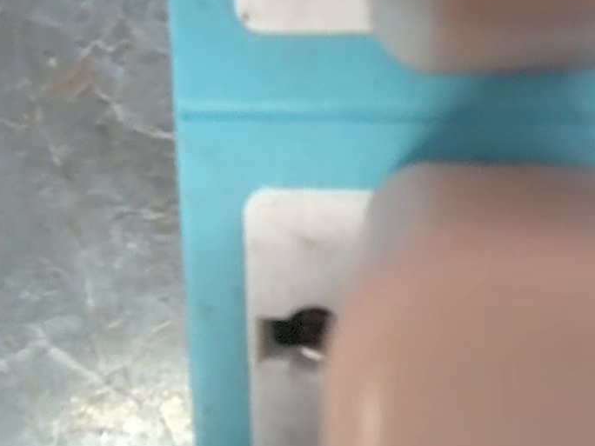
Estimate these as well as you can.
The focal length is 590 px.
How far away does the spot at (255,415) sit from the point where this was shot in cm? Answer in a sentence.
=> The spot at (255,415) lies at roughly 7.1 centimeters from the camera.
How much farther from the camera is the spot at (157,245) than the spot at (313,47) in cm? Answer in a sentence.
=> How much farther the spot at (157,245) is than the spot at (313,47) from the camera: 4.1 centimeters.
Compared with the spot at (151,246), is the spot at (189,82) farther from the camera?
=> no
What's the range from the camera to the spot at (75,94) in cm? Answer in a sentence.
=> From the lens, the spot at (75,94) is about 10.4 centimeters away.
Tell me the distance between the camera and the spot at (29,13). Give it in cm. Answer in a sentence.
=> By my estimate, the spot at (29,13) is 10.4 centimeters from the camera.
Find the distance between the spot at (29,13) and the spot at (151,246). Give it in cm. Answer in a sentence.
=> The spot at (29,13) and the spot at (151,246) are 4.0 centimeters apart.
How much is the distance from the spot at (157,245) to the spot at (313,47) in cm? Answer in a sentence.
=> The distance of the spot at (157,245) from the spot at (313,47) is about 5.3 centimeters.
